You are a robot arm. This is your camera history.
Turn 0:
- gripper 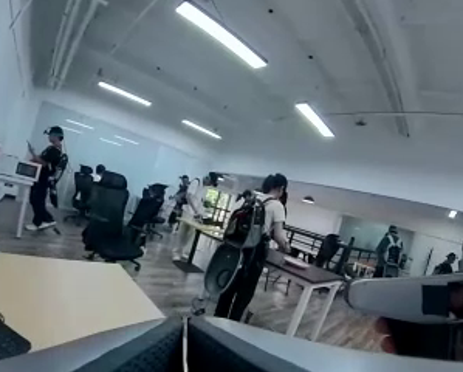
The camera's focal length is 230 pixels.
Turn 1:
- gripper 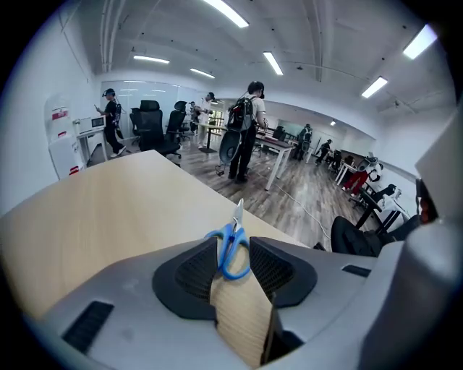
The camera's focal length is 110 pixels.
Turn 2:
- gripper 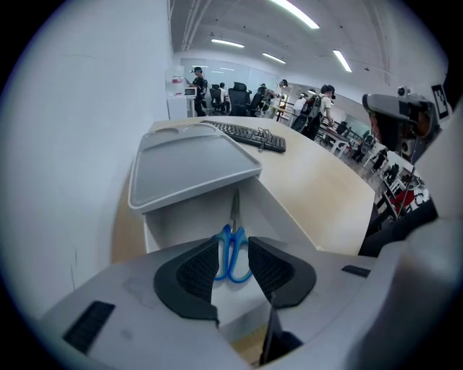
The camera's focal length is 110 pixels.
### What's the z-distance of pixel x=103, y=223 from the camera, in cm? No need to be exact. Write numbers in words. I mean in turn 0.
two hundred seven centimetres

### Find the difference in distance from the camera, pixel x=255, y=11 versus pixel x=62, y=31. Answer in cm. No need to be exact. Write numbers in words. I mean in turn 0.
sixty-one centimetres

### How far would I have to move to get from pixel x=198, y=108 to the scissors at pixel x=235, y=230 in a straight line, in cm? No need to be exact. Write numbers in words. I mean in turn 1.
three hundred twenty-eight centimetres

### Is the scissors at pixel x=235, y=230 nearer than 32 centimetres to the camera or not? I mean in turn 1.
yes

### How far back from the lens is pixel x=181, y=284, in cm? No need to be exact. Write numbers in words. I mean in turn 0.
two hundred seventy-one centimetres

